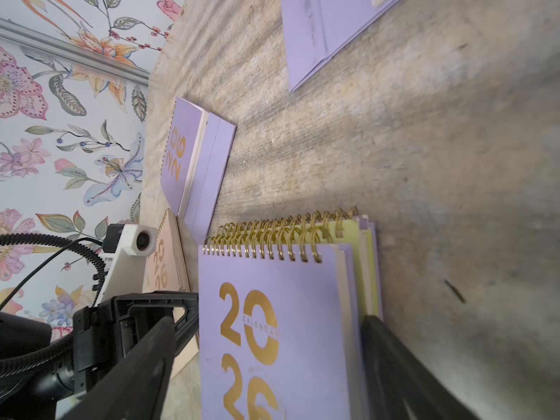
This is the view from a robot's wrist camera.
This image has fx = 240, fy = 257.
Q1. The lilac cover at (186, 112) — how much sideways and how much up or down to line up?
A: 120 millimetres to the left, 41 millimetres down
B: 120 millimetres to the right, 41 millimetres down
C: 120 millimetres to the right, 41 millimetres up
D: 120 millimetres to the left, 41 millimetres up
A1. D

Q2. What's the forward offset of the lilac cover at (186, 112) from the fingertips along the tool axis?
A: 38 millimetres
B: 76 millimetres
C: 310 millimetres
D: 153 millimetres
A2. C

